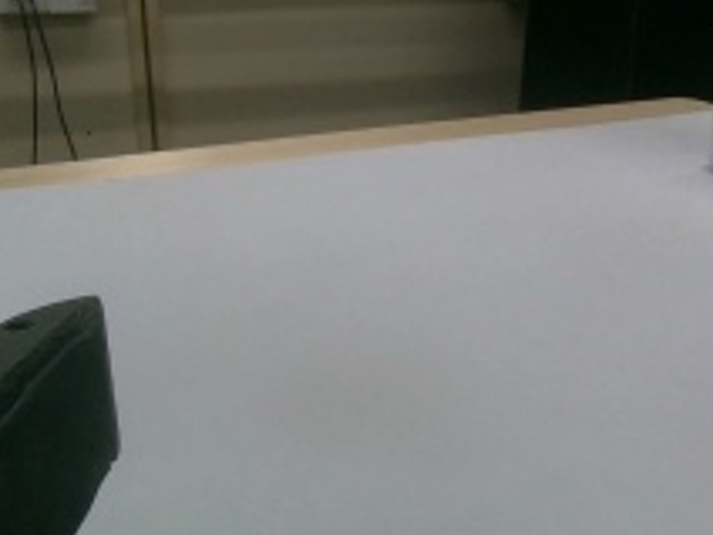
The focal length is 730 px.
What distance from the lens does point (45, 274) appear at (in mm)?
322

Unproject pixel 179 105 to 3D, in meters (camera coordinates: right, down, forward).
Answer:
(-0.370, -0.339, 1.552)

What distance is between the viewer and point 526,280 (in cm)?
33.7

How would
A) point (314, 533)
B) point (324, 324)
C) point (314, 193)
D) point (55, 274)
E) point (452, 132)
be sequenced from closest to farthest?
point (314, 533)
point (324, 324)
point (55, 274)
point (314, 193)
point (452, 132)

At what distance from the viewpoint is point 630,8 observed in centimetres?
132.9

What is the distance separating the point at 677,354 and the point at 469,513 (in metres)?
0.13

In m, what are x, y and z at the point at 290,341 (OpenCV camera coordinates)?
(-0.025, 0.029, 0.287)

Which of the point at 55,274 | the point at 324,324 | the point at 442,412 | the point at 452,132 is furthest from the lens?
the point at 452,132

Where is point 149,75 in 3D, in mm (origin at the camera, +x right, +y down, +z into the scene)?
(-417, -387, 1493)

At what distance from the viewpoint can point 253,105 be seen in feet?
5.36

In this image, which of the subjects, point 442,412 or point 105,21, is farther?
point 105,21

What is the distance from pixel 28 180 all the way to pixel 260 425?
0.31 metres

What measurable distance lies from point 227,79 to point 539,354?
1411mm

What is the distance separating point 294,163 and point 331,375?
211mm

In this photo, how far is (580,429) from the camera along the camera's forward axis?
24.7 centimetres

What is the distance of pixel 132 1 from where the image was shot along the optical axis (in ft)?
4.64

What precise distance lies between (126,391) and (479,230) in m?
0.20

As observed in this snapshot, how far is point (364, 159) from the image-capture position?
46.5cm

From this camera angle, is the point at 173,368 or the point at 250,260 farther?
the point at 250,260

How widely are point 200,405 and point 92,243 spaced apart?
0.442ft

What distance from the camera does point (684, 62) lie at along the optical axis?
1273 mm

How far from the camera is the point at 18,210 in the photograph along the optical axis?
1.233 ft

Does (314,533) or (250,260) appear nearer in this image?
(314,533)
